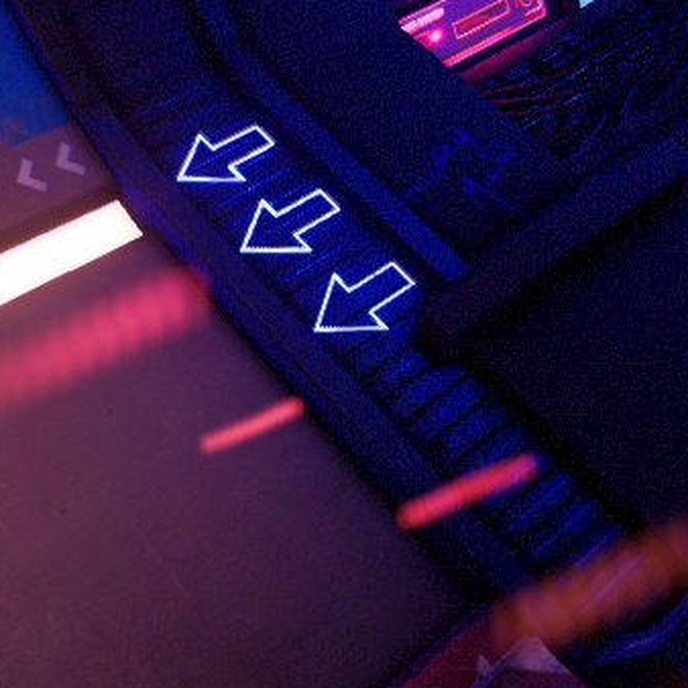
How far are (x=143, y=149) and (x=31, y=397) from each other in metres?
3.46

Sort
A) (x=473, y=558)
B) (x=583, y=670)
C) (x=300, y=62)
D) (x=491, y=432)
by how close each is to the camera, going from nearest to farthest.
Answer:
(x=583, y=670)
(x=473, y=558)
(x=491, y=432)
(x=300, y=62)

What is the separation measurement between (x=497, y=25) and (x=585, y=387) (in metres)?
8.98

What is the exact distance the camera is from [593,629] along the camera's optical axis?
606cm

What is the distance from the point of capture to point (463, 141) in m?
9.75

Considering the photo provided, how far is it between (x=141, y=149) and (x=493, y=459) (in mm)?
5849

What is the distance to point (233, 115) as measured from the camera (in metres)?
9.62

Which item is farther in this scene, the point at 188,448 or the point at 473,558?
the point at 188,448

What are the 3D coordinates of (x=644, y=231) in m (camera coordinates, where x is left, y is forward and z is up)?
(-3.75, 8.49, 1.33)

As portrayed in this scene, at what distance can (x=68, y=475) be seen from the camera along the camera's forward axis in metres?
7.03

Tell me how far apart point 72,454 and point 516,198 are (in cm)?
654

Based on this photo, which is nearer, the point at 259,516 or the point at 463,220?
the point at 259,516

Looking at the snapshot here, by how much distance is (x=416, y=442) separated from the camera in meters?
7.06

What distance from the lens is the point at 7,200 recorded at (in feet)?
28.1

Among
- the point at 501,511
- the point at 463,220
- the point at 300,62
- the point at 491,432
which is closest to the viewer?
the point at 501,511

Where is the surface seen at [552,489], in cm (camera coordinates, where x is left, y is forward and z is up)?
(-226, 686, -160)

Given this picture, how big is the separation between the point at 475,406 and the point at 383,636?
2733 mm

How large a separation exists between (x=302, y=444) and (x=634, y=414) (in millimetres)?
3699

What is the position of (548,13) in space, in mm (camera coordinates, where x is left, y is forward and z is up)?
(-4027, 14124, 6309)

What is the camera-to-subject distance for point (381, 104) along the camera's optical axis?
32.9ft

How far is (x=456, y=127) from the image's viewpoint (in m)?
9.89

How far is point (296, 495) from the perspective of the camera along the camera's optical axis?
23.5 ft
